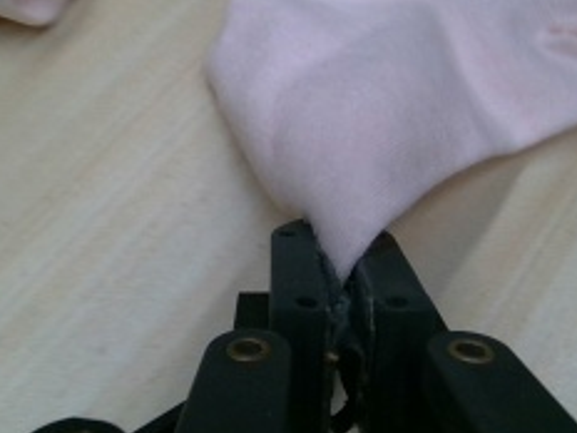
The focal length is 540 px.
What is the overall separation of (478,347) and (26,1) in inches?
5.72

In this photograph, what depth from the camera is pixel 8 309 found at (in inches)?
4.78

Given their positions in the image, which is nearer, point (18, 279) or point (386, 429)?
point (386, 429)

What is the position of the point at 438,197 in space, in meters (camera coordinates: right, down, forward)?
(0.036, -0.004, 0.130)

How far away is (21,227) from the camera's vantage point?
0.130m

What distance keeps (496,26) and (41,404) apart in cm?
13.3

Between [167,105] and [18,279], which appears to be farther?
[167,105]

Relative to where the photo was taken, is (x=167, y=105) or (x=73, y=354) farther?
(x=167, y=105)

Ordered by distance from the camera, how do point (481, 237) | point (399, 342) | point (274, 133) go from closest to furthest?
1. point (399, 342)
2. point (274, 133)
3. point (481, 237)

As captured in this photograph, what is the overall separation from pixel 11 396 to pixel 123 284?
1.30 inches

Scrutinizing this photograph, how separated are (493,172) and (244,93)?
62 mm

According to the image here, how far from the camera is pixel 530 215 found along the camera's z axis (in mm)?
128

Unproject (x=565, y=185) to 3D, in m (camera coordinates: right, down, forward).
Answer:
(0.067, -0.007, 0.131)

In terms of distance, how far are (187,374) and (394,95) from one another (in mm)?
71

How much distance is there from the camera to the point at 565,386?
111 mm

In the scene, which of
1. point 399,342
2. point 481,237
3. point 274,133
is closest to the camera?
point 399,342

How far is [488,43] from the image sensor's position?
0.127 metres

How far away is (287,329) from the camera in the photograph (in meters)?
0.076

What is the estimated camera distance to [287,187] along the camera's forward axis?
0.337ft

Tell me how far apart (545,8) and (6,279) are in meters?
0.141

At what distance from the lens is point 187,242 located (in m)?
0.127

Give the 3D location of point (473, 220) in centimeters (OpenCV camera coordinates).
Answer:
(4.4, 0.1, 12.8)

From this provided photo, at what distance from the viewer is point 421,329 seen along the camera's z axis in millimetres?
75
